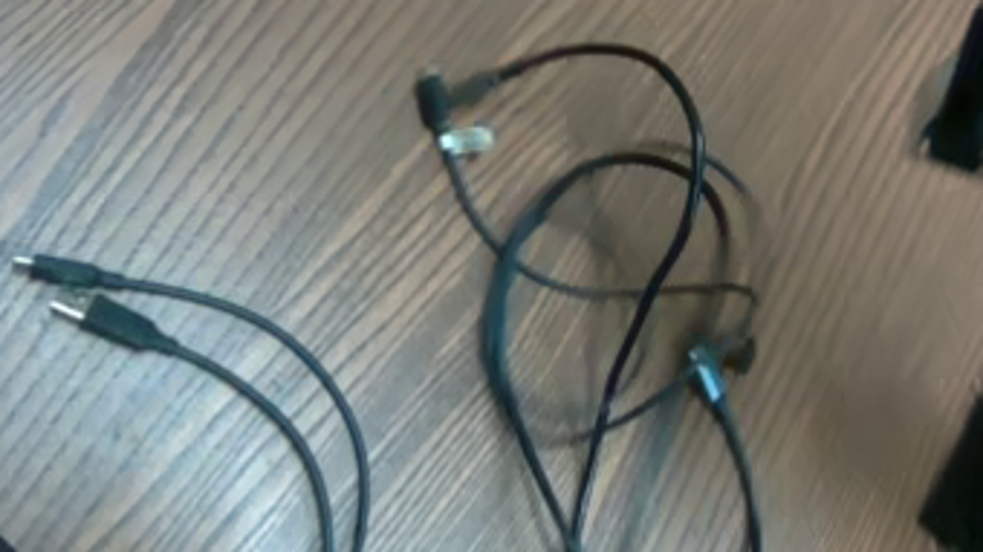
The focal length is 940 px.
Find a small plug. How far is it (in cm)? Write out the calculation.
Pixel: (105, 316)
Endpoints: (61, 300), (179, 348)
Size in the image = sqrt((179 - 61)**2 + (348 - 300)**2) = 127 px
Real size ~ 4.8 cm
Distance = focal length * real size / size in the image = 940 * 4.8 / 127 = 35.5 cm
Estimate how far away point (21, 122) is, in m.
0.371
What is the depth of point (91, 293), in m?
0.371
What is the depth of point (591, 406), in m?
0.445
